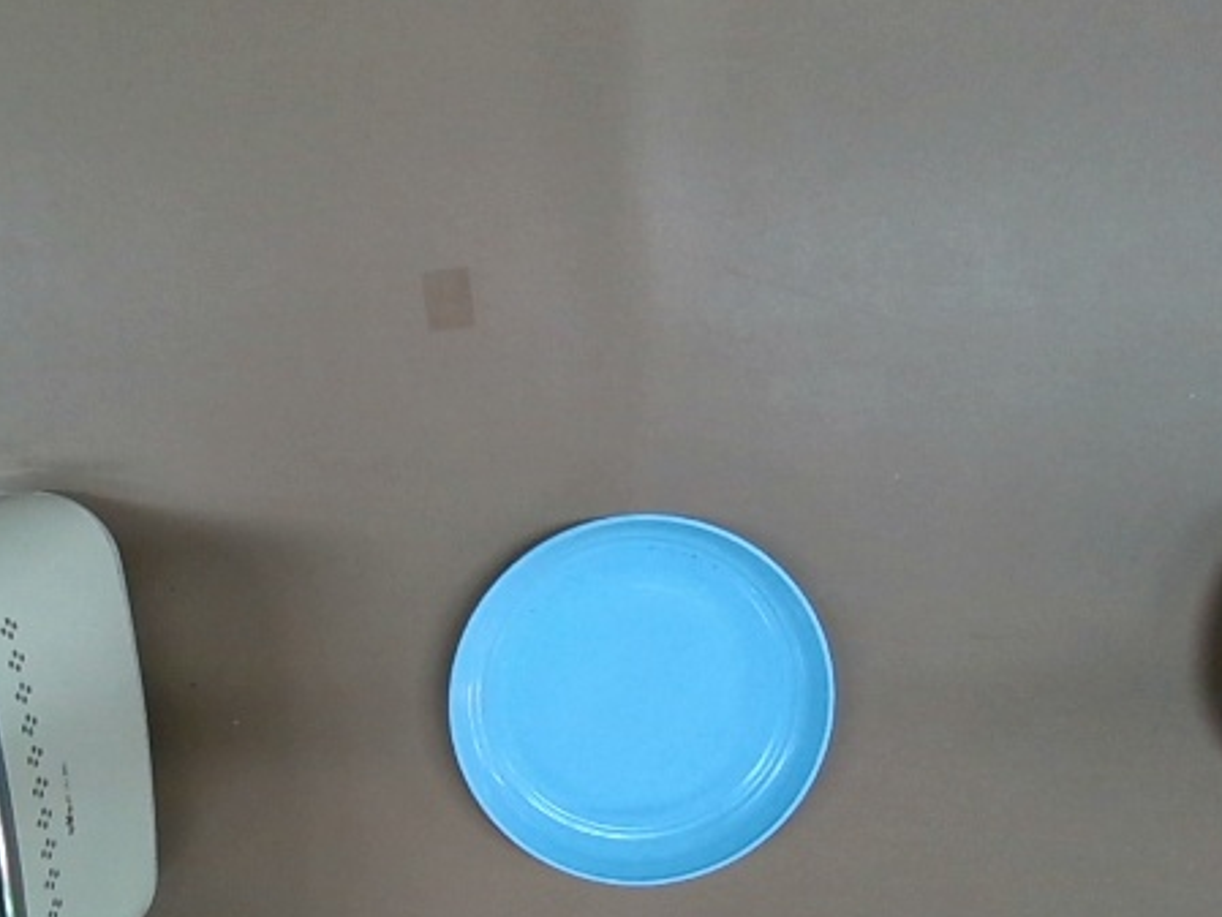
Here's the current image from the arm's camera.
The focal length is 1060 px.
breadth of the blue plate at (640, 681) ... 20cm
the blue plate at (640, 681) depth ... 56cm
